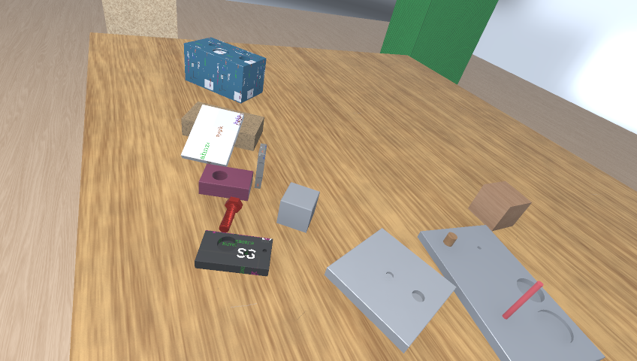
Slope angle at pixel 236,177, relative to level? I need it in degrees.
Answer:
0
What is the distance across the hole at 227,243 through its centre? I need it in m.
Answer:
0.02
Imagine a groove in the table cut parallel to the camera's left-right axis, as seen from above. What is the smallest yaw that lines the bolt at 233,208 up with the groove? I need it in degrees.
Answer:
86
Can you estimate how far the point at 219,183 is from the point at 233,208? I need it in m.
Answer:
0.04
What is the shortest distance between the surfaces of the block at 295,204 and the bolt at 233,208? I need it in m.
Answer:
0.05
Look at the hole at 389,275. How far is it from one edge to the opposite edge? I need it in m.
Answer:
0.01
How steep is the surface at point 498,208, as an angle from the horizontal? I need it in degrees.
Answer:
90
